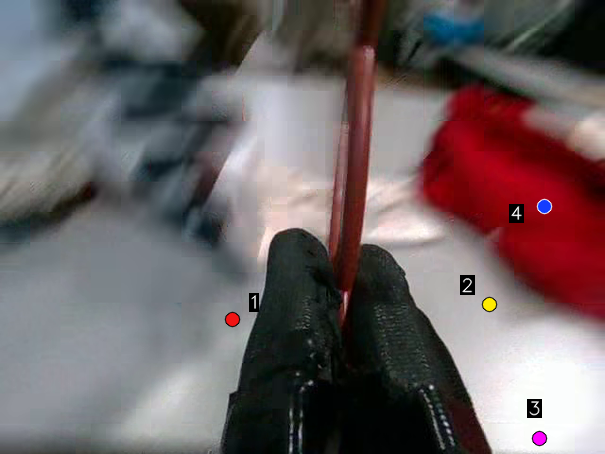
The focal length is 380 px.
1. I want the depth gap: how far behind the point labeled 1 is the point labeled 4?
around 8.3 centimetres
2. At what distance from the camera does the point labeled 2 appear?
around 26.2 centimetres
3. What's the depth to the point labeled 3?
around 18.9 centimetres
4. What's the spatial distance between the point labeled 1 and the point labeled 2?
around 17.3 centimetres
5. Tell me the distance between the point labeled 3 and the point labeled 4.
around 18.4 centimetres
